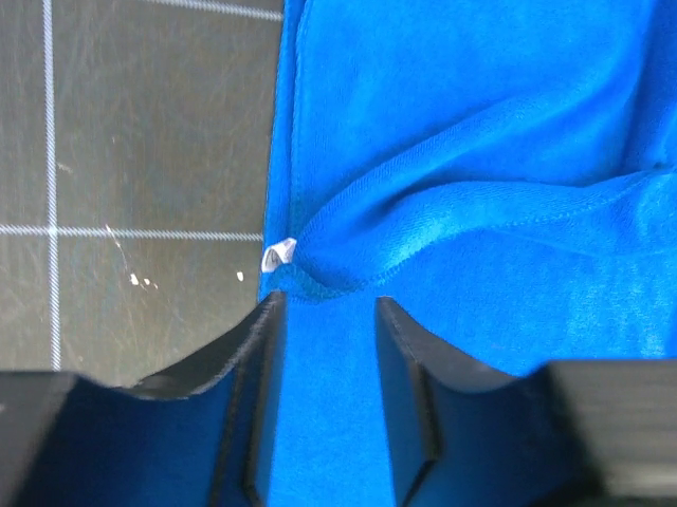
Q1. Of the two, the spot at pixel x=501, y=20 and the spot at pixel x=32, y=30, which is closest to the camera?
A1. The spot at pixel x=32, y=30

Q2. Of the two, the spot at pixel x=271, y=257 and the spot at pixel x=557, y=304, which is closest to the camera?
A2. The spot at pixel x=271, y=257

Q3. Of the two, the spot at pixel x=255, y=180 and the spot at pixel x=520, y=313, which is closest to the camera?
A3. The spot at pixel x=255, y=180

